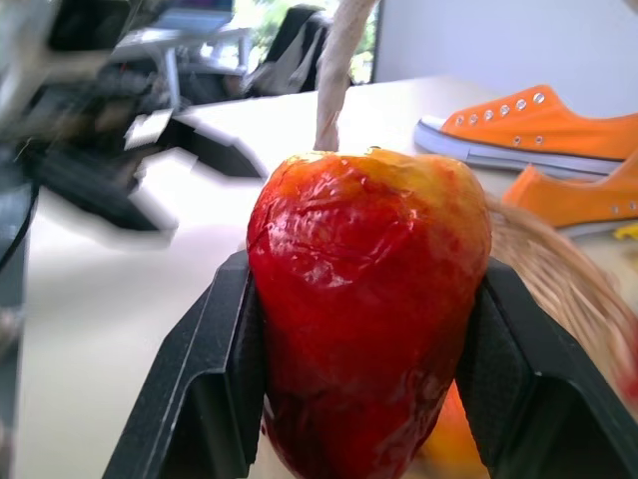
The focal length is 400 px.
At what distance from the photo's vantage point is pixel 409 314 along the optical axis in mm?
66

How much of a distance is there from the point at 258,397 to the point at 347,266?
2.9cm

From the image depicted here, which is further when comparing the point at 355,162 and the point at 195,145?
the point at 195,145

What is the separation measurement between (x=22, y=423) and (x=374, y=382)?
259 millimetres

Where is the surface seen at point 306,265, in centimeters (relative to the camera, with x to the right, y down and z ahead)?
(-0.2, 0.4, 6.7)

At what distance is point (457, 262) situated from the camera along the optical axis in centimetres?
6.9

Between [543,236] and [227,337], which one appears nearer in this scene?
[227,337]

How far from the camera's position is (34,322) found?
28.7 centimetres

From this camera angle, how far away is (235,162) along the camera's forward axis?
0.233 meters

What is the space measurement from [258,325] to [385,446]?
3.1cm

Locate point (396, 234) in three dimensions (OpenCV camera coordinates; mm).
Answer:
(13, -1, 65)

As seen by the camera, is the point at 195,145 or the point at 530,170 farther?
the point at 530,170

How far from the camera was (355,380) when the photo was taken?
68mm

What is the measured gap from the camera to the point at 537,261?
25.6cm

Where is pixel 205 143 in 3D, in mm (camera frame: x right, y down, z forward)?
(-66, -56, 229)

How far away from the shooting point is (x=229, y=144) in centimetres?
22.9

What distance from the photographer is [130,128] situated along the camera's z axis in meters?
0.205

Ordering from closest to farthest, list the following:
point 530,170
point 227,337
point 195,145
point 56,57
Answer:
point 227,337 → point 56,57 → point 195,145 → point 530,170

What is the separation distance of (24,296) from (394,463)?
1.110 ft

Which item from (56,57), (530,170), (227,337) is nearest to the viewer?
(227,337)

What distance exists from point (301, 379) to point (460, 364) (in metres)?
0.032

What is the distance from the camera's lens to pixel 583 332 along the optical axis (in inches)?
8.48

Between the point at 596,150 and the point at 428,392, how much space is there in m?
0.490
